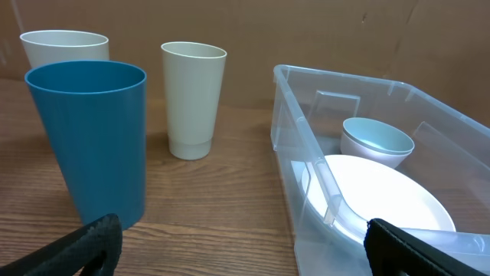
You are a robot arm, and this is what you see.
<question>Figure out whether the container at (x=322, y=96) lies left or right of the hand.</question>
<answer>right</answer>
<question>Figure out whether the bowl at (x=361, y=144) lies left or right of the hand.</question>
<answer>right</answer>
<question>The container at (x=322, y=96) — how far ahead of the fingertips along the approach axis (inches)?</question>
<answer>16.0 in</answer>
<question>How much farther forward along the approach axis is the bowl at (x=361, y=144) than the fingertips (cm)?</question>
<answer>29.0 cm</answer>
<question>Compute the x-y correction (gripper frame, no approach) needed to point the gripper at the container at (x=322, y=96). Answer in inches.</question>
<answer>5.9 in to the right / 2.7 in down</answer>
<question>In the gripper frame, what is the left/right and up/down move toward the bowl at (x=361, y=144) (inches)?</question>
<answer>7.5 in to the right / 4.5 in down</answer>
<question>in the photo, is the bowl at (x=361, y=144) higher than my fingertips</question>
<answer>yes</answer>
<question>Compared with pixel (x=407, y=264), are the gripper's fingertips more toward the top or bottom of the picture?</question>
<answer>top</answer>
